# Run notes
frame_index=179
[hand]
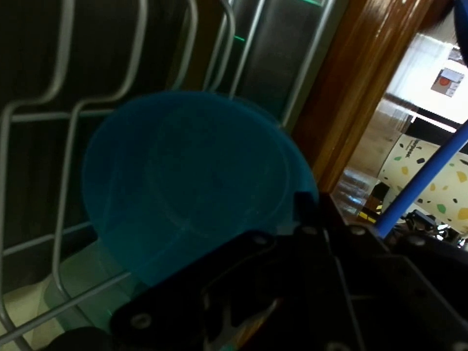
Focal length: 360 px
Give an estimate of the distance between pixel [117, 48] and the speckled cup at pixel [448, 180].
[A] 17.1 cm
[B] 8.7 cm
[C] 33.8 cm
[C] 33.8 cm
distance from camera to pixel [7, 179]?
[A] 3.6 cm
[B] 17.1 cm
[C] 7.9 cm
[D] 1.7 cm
[B] 17.1 cm
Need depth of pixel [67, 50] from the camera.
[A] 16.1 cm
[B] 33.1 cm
[A] 16.1 cm
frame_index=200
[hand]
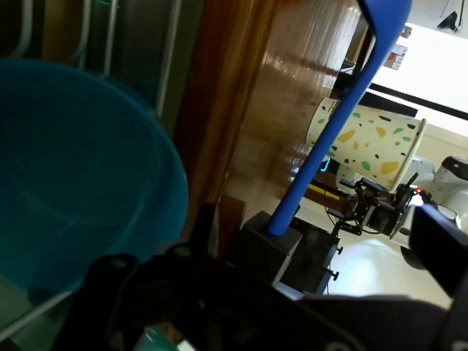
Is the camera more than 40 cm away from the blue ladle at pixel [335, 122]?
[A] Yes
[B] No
[B] No
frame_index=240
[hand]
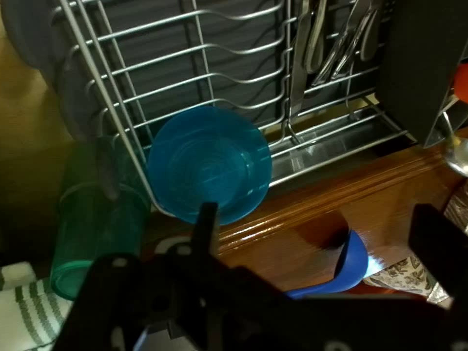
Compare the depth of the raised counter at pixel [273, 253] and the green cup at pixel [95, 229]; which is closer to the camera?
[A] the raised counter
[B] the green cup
[B] the green cup
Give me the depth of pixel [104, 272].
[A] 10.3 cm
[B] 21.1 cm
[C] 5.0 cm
[A] 10.3 cm
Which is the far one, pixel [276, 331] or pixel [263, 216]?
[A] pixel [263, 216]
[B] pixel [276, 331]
[A] pixel [263, 216]
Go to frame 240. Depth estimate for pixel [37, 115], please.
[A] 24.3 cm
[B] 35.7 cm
[B] 35.7 cm
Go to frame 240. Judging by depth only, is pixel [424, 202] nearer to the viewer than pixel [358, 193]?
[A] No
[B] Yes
[A] No
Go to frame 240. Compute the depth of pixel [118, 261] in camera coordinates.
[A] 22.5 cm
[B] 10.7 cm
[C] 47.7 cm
[B] 10.7 cm
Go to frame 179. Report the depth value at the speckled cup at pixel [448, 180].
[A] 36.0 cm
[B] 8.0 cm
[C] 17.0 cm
[A] 36.0 cm
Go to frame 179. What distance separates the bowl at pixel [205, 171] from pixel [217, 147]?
1.8 cm
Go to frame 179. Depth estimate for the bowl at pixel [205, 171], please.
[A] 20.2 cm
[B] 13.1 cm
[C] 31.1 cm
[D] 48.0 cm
[A] 20.2 cm
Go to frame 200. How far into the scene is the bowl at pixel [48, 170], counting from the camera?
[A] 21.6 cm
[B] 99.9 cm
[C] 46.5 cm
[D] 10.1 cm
[A] 21.6 cm
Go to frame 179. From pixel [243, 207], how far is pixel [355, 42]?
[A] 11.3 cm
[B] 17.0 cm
[A] 11.3 cm
